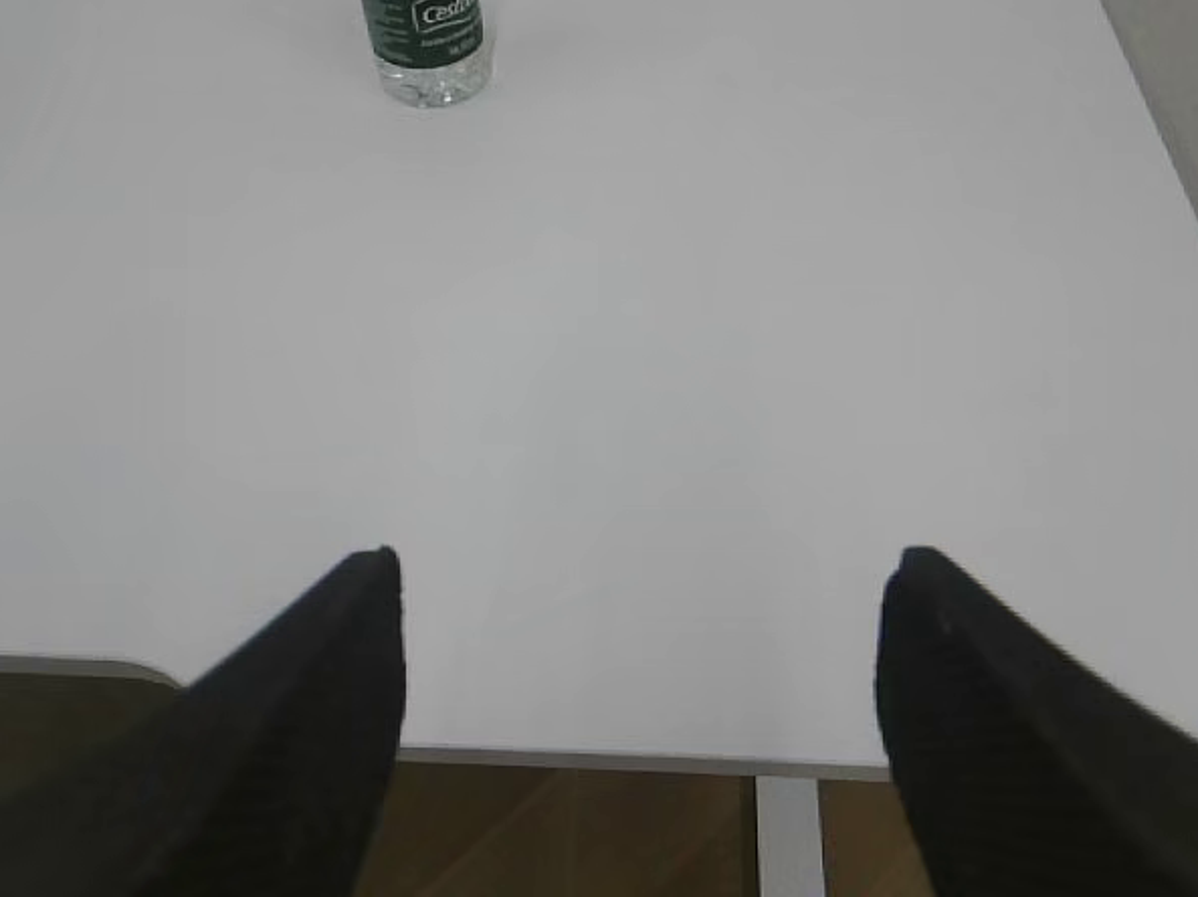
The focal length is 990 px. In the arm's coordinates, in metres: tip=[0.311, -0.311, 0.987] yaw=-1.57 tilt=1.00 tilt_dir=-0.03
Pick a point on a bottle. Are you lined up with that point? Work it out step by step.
Bottle: pixel (421, 15)
Where the gripper would land if it went straight down: (601, 848)
Offset right in the picture ≈ -0.089 m
Offset up in the picture ≈ 0.373 m
Picture right, in the arm's axes = (cos(yaw), sin(yaw)) = (cos(-1.57), sin(-1.57)) = (0.001, -1.000)
Picture up, in the arm's axes = (-sin(yaw), cos(yaw)) = (1.000, 0.001)
Move = offset right × picture right + offset up × picture up = -0.089 × (0.001, -1.000) + 0.373 × (1.000, 0.001) = (0.373, 0.089) m
New position = tip + move = (0.311, -0.311) + (0.373, 0.089) = (0.684, -0.222) m
Length of the move = √(0.373² + 0.089²) = 0.383 m
Lined up (within 0.02 m)? 0.383 ≥ 0.02, so no
